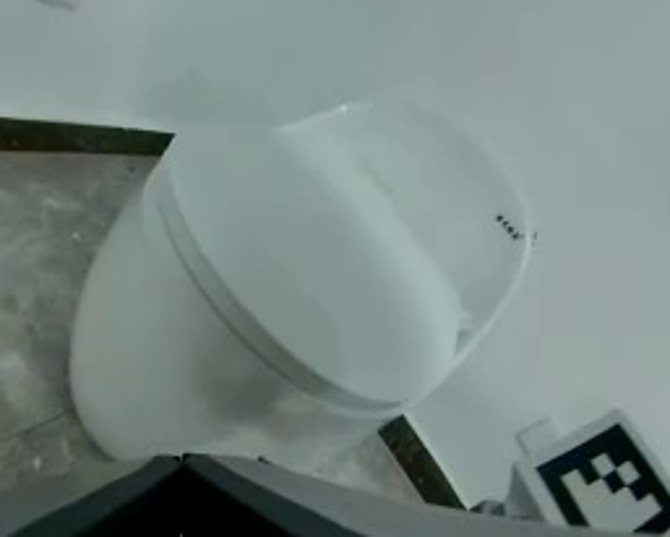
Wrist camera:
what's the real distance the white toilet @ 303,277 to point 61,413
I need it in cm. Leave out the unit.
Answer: 43.8
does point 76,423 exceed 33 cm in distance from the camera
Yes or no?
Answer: yes
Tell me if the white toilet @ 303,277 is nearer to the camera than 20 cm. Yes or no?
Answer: no
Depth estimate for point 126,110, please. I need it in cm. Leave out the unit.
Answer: 87.4
